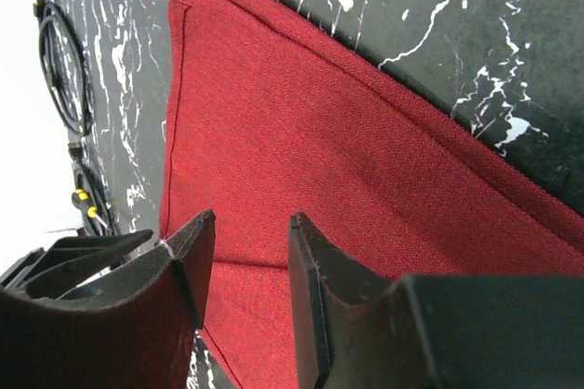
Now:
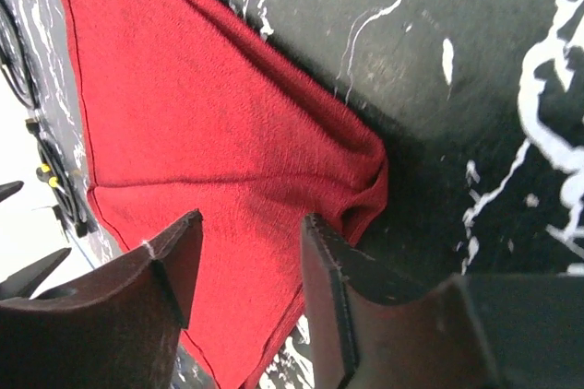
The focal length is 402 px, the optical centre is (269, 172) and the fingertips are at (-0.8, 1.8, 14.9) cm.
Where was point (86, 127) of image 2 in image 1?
[167, 183]
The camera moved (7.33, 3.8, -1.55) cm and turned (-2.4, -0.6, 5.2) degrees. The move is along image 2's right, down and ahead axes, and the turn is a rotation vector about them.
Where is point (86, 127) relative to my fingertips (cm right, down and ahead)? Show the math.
Same point in image 1: (167, 183)
Lens distortion: small
Corrected for the turn = (167, 183) rotated by (2.4, 0.6, -5.2) degrees = (172, 175)
Parallax in x = 172 − 86 = 86 px
Pixels from centre = 172 − 269 = -97 px
Depth = (focal length × move right − pixels from centre × move ahead) ÷ parallax = (402 × 7.33 − (-97) × (-1.55)) ÷ 86 = (2946.66 − 150.35) ÷ 86 = 2796.31 ÷ 86 = 32.5 cm
Right of the camera ≈ -15.0 cm
Down from the camera ≈ -3.7 cm
Offset = (right, down, depth) − fingertips = (-15.0, -3.7, 32.5) − (-0.8, 1.8, 14.9) = (-14.2, -5.5, 17.6) cm
Between the fingers? no
